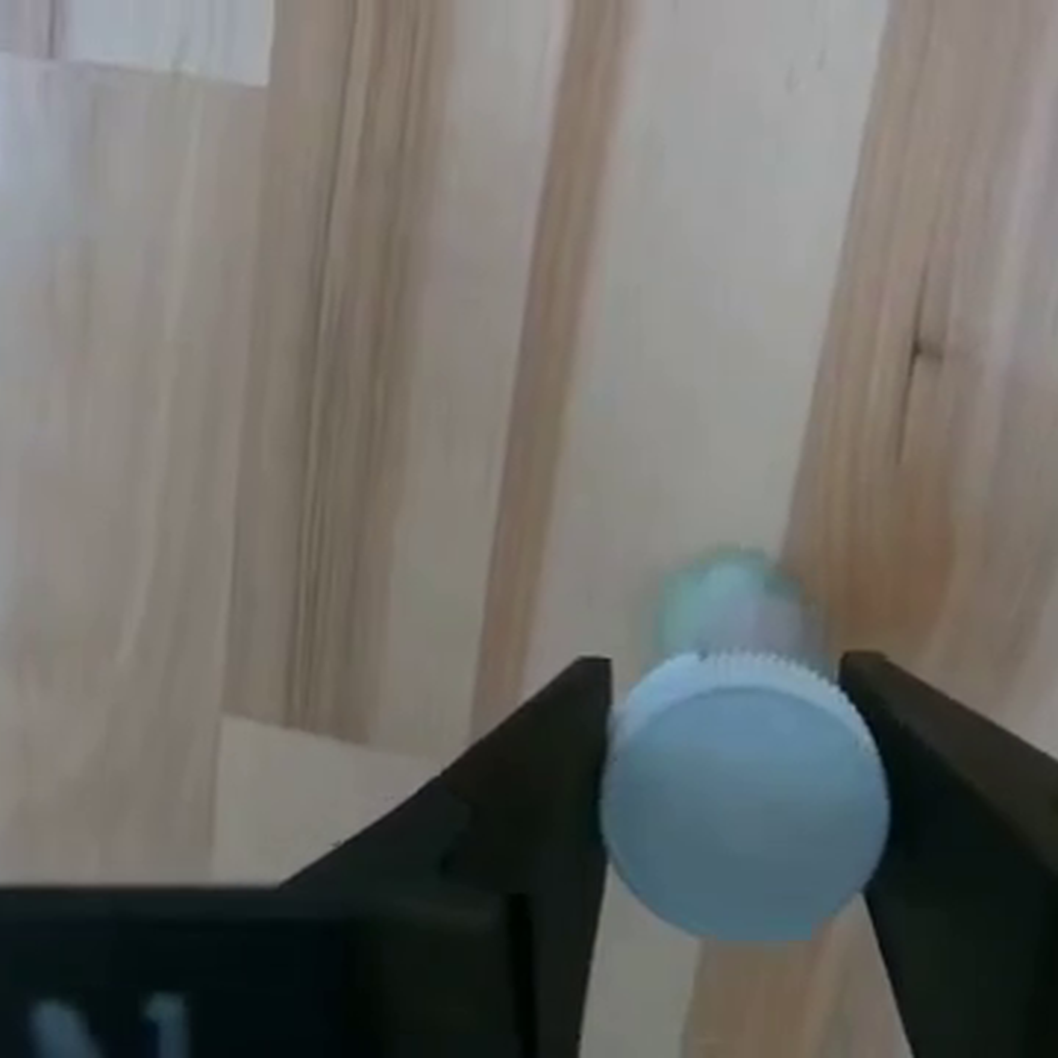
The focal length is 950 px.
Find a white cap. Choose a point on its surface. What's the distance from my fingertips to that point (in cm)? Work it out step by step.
Where the fingertips would meet: at (728, 695), depth ~ 10.9 cm
White cap: at (745, 812), depth ~ 8.5 cm
Forward = object depth - fingertip depth = 8.5 - 10.9 = -2.4 cm
Right of the fingertips ~ -0.1 cm
Down from the fingertips ~ 0.6 cm
Distance = sqrt(forward**2 + right**2 + down**2) = sqrt((-2.4)**2 + (-0.1)**2 + 0.6**2) = 2.5 cm
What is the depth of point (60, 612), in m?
0.163
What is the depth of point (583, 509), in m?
0.145
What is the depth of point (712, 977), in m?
0.156
